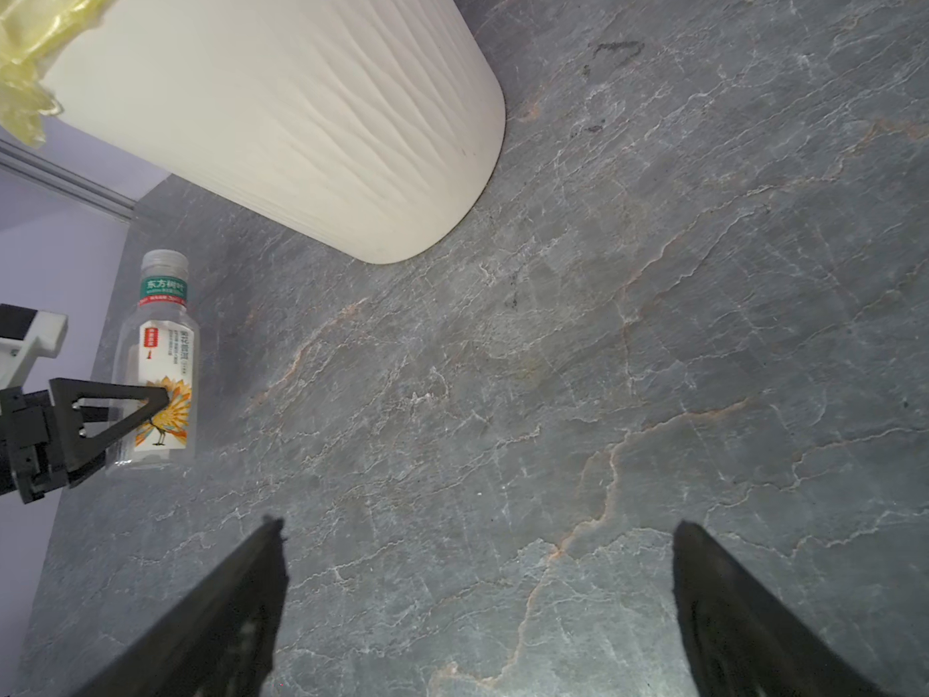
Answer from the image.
Q: How far is it from the fingertips to the white-capped bottle? Use centimetres. Leave out the unit.
A: 44.2
